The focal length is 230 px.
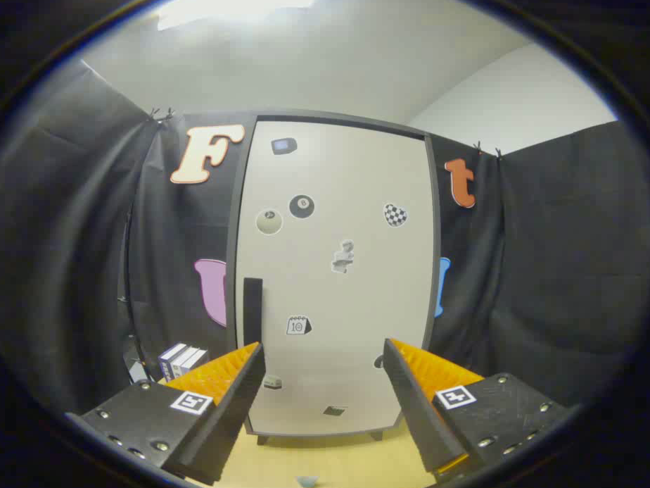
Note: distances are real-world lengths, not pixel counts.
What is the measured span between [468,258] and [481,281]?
13.2 centimetres

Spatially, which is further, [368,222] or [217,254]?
[217,254]

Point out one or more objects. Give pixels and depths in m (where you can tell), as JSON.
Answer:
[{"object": "calendar sticker", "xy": [299, 326], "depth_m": 0.362}, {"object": "pale round sticker", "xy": [269, 221], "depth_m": 0.367}, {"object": "checkered heart sticker", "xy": [394, 215], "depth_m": 0.394}, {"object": "grey statue sticker", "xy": [343, 256], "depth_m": 0.378}, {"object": "white ceiling", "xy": [306, 62]}, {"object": "pale yellow wooden tabletop", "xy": [327, 463]}]

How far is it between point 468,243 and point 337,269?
820 millimetres

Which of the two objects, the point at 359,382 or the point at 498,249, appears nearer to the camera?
the point at 359,382

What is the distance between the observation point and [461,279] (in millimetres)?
879

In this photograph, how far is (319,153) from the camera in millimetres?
387

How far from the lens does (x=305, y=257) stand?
0.371m

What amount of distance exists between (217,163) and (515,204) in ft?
4.281

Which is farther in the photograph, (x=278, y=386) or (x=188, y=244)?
(x=188, y=244)

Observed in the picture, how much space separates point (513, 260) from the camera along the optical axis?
775mm

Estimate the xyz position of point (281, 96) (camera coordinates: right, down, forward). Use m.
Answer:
(-0.366, -1.446, 1.560)

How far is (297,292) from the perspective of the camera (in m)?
0.365

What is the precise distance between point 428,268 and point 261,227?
0.306 meters

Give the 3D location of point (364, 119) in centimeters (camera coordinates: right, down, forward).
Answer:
(8.0, -29.6, 40.7)

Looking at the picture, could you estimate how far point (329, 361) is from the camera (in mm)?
366

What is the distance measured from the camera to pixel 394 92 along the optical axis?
1.458 m

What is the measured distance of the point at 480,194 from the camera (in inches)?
35.25
